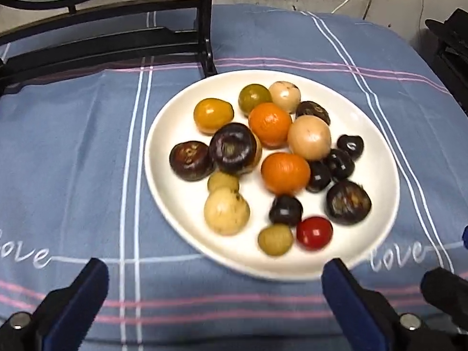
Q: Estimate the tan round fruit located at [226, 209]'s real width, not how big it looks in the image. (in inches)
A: 1.4 inches
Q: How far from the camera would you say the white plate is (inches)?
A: 10.3 inches
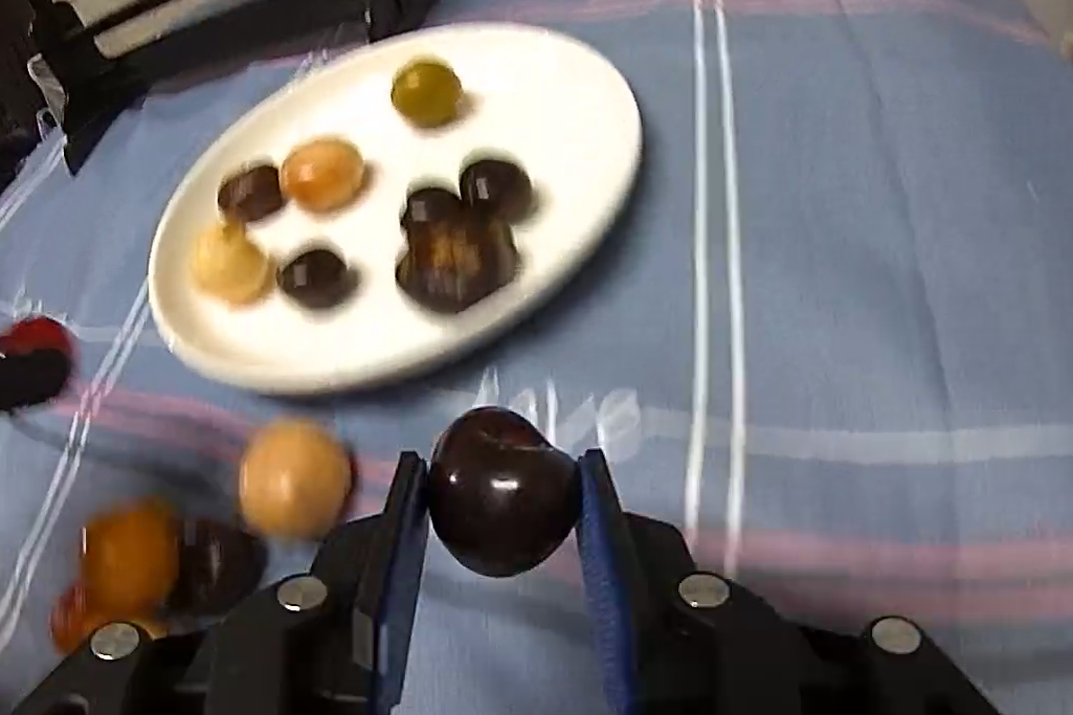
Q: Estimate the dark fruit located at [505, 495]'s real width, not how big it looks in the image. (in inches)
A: 1.2 inches
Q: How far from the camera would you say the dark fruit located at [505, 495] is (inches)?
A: 4.3 inches
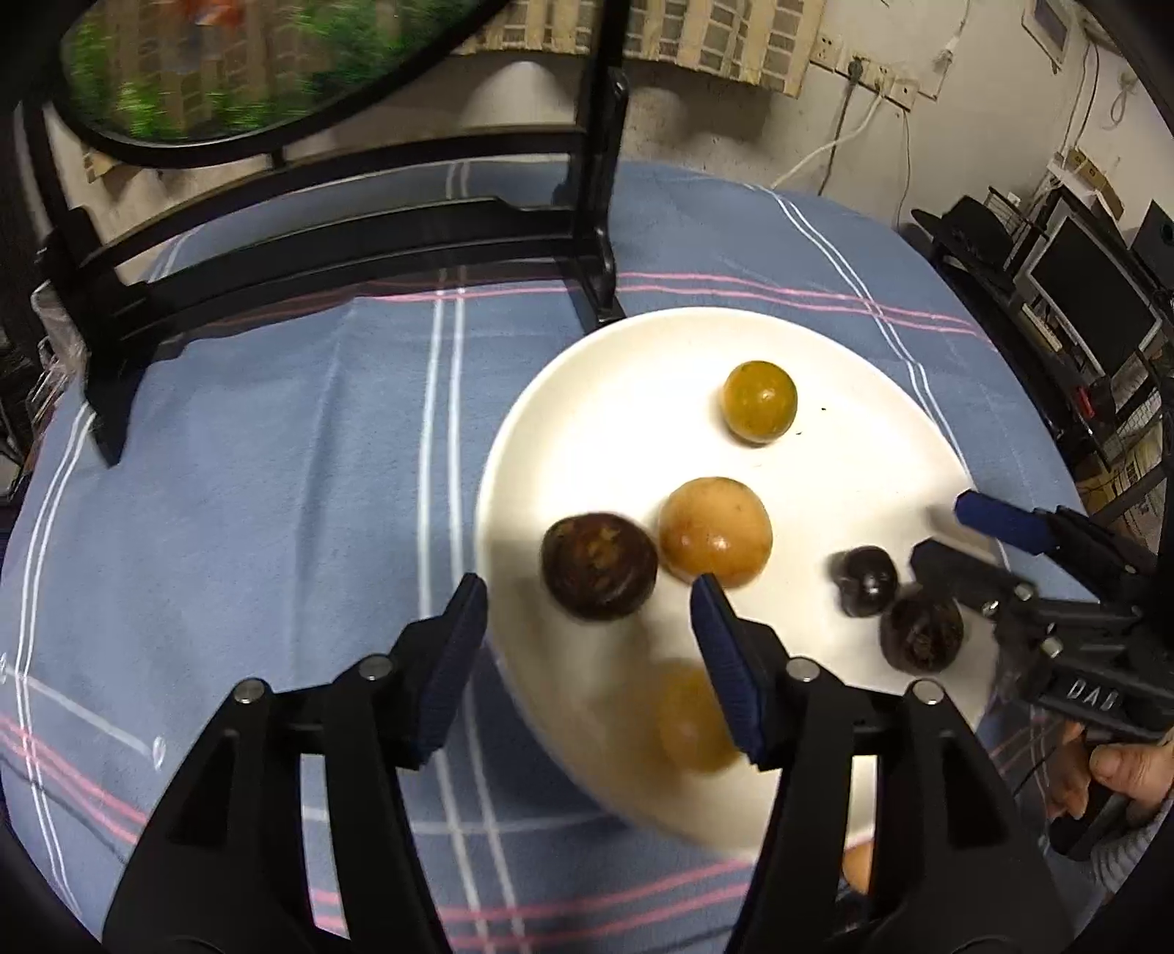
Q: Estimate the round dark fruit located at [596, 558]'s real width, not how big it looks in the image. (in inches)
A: 1.6 inches
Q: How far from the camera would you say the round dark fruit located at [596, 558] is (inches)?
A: 5.9 inches
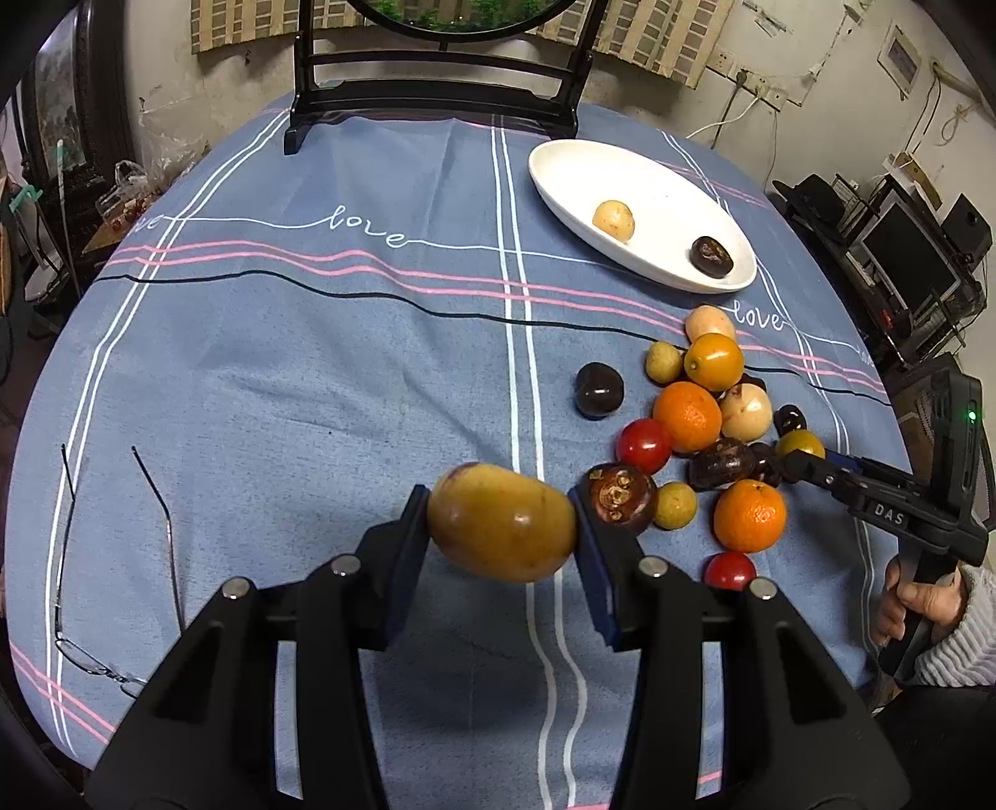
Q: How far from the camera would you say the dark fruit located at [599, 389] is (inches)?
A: 8.3 inches
